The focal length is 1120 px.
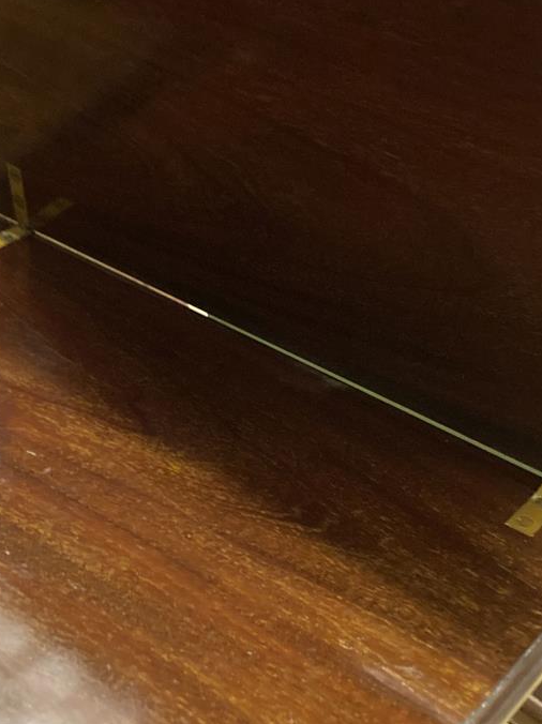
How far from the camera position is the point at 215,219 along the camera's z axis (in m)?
0.74

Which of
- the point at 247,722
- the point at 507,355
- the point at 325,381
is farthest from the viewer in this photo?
the point at 325,381

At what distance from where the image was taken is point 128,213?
2.63 feet

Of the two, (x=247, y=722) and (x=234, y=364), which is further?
(x=234, y=364)

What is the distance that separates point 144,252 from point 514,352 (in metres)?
0.30

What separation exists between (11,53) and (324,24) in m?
0.29

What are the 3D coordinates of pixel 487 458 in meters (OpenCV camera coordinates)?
(0.13, 0.06, 0.68)

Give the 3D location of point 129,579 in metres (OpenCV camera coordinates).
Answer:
(-0.08, 0.12, 0.59)

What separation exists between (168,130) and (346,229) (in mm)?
145

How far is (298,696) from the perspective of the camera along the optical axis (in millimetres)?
536

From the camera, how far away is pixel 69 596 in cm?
58

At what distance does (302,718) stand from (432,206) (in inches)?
10.9

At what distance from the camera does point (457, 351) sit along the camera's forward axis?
66 cm

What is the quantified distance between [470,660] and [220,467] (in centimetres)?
19

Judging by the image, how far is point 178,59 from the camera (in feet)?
2.24

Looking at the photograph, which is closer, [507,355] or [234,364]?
[507,355]

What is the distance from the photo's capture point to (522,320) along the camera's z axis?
24.0 inches

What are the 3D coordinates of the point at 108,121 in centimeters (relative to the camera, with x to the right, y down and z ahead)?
(-11, -16, 76)

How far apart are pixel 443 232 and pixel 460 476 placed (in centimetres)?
15

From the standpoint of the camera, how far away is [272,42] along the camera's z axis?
627 mm

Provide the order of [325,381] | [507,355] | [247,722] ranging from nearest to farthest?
[247,722]
[507,355]
[325,381]

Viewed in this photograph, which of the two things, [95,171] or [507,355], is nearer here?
[507,355]

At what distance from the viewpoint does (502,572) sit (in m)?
0.61
